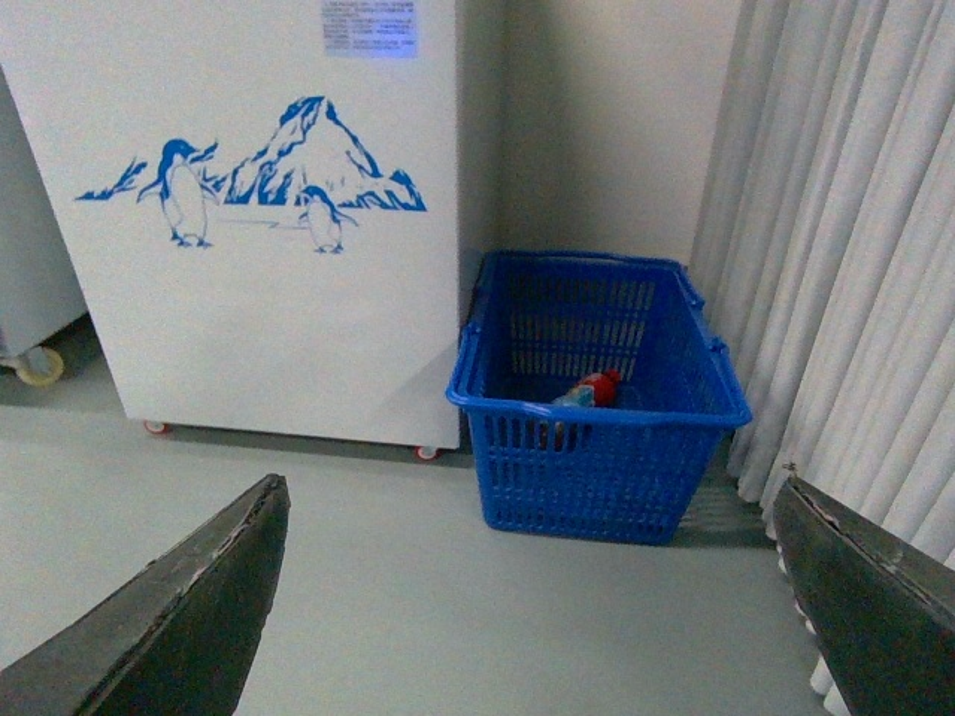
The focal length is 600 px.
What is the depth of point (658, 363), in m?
0.977
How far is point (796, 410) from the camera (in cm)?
73.7
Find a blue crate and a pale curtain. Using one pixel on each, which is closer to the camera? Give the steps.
Blue crate: at (599, 463), depth ≈ 73.7 cm
Pale curtain: at (849, 223), depth ≈ 60.5 cm
Comparison: 60.5 < 73.7
Closer: pale curtain
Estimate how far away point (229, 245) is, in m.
0.728
